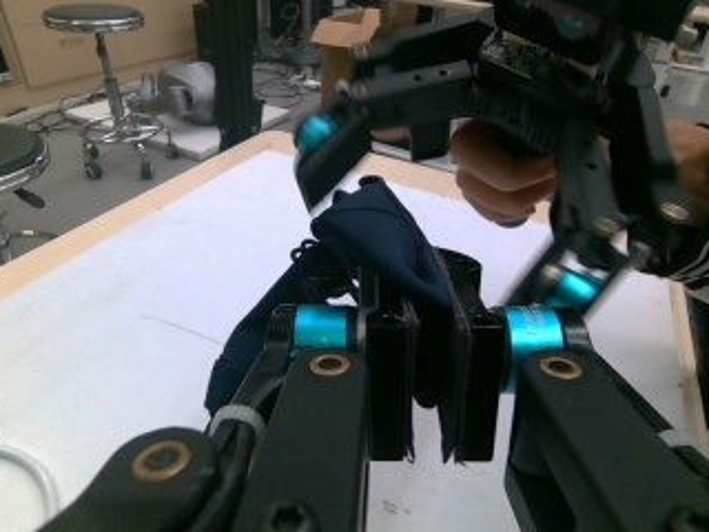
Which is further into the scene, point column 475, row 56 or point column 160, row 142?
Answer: point column 160, row 142
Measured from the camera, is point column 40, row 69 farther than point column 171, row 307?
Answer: yes
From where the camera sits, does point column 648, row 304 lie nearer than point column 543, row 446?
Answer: no
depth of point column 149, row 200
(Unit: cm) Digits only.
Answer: 56.5
